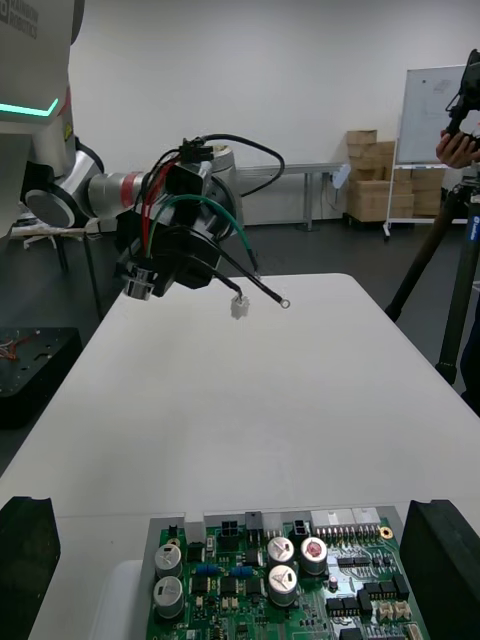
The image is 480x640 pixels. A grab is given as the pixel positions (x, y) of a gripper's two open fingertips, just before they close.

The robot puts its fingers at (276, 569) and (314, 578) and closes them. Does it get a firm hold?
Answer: No

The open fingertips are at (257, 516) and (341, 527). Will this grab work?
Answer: No

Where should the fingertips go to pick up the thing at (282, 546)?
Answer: [[249, 565], [343, 582]]

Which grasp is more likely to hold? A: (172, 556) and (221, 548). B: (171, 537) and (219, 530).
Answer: B

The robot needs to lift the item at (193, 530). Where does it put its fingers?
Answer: [[177, 514], [215, 552]]

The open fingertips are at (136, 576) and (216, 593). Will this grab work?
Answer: No

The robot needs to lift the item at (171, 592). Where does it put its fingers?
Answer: [[144, 605], [193, 597]]

